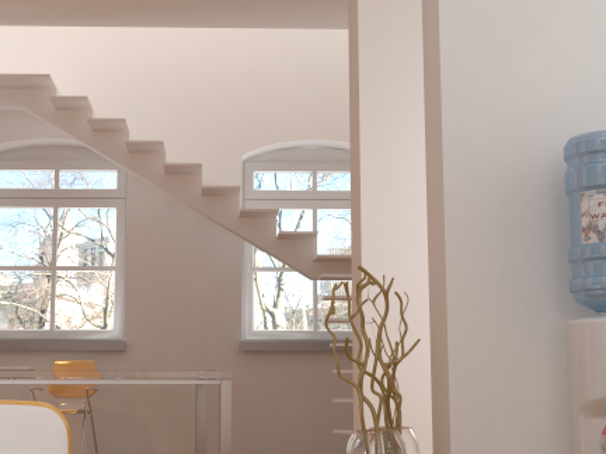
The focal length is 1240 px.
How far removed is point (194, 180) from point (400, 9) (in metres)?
3.52

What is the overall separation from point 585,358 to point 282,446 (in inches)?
268

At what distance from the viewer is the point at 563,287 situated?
169 inches

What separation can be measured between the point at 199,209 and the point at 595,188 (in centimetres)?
629

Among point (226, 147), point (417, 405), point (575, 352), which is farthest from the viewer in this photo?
point (226, 147)

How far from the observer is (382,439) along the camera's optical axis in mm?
4172

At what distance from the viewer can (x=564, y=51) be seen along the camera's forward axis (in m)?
4.40

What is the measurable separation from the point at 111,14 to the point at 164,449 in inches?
144

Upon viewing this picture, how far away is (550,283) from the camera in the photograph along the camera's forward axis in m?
4.30

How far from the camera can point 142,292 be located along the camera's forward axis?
10.6 m

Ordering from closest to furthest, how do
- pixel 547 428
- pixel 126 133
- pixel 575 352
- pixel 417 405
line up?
pixel 575 352 → pixel 547 428 → pixel 417 405 → pixel 126 133

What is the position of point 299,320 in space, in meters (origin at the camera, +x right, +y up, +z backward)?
(-0.04, -0.94, -12.73)

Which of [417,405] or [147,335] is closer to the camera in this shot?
[417,405]

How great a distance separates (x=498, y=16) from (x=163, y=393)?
671 centimetres

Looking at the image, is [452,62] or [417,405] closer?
[452,62]

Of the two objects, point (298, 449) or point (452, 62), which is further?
point (298, 449)

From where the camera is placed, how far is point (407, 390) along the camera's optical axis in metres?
6.67

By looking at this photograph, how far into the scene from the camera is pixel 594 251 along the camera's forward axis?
3939 mm

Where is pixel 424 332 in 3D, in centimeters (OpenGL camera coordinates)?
(64, -56, -671)

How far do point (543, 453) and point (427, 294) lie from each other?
8.35 ft

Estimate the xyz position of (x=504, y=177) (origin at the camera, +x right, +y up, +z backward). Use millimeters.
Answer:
(695, 174, -4332)

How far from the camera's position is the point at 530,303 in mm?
4286

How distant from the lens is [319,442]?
1052 cm
